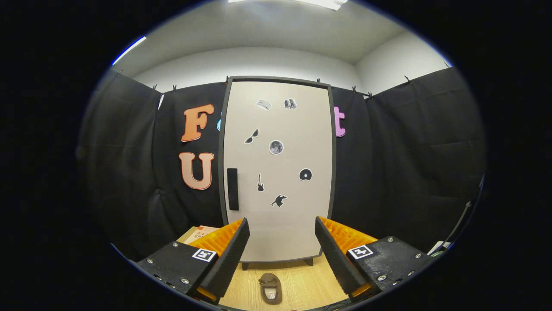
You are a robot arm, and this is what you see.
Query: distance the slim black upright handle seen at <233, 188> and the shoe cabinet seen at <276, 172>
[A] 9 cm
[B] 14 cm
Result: B
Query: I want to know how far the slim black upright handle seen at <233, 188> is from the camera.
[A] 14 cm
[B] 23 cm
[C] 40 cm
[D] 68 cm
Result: C
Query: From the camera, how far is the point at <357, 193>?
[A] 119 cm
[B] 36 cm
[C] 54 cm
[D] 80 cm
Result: A
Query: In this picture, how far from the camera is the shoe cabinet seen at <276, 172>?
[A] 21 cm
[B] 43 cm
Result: B
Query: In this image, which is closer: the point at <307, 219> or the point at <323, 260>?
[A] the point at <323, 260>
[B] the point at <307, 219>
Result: B
